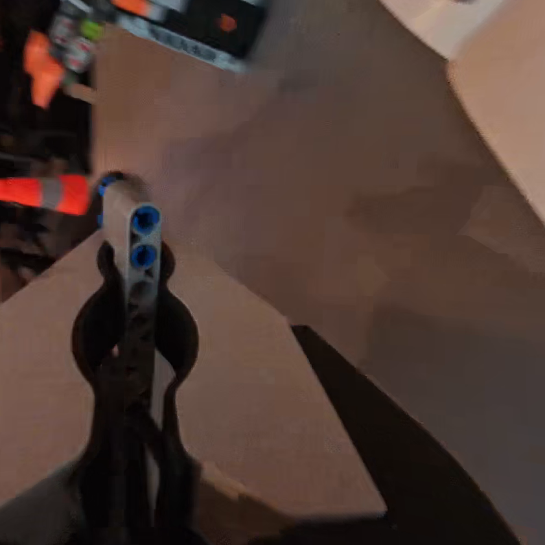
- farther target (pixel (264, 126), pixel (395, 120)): pixel (264, 126)
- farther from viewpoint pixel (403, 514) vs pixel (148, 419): pixel (148, 419)
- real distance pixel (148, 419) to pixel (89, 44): 19.0 centimeters
